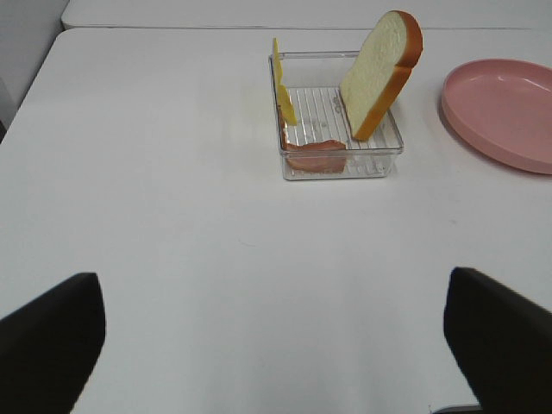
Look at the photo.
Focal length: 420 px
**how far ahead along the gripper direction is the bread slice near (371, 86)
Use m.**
0.401

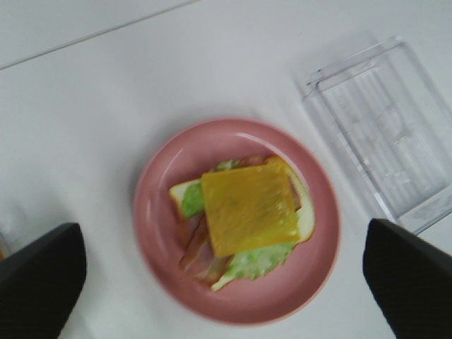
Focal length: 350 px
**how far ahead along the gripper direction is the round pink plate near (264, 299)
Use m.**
0.172

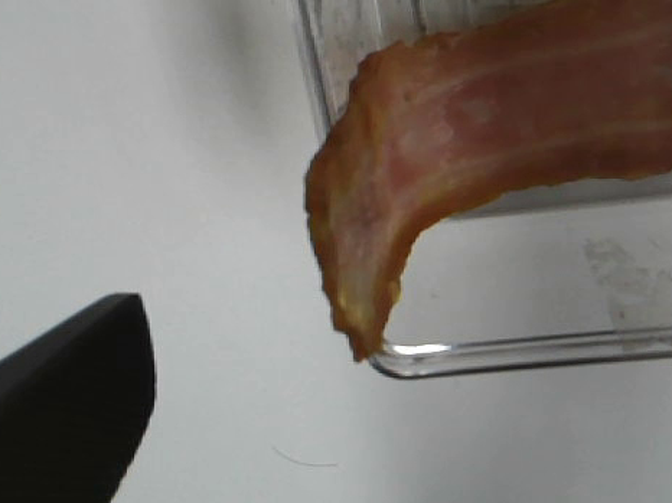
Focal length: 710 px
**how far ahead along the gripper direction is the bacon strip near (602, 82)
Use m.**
0.054

